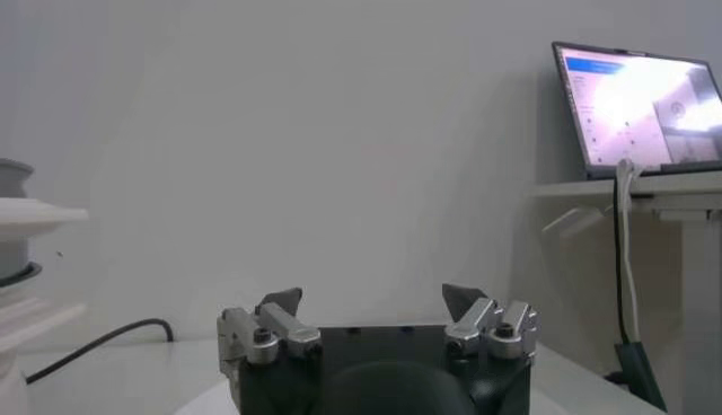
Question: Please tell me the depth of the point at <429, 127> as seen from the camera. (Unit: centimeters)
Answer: 63.7

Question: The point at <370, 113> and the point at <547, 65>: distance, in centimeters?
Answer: 36.2

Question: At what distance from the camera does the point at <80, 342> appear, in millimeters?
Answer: 513

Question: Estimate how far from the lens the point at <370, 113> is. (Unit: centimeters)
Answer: 61.0

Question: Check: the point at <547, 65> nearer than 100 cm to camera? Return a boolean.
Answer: True

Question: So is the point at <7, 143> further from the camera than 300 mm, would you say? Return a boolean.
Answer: True

